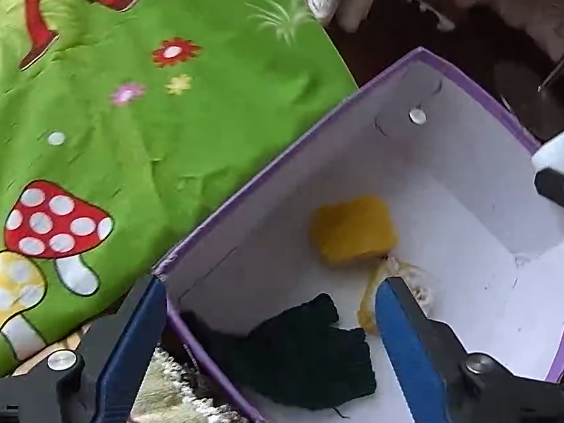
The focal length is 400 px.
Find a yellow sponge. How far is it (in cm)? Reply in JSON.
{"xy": [353, 230], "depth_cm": 31.6}
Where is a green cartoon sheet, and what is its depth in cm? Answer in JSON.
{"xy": [71, 77], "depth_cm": 24.6}
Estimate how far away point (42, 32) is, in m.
0.26
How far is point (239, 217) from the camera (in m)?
0.25
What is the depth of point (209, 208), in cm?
21.9
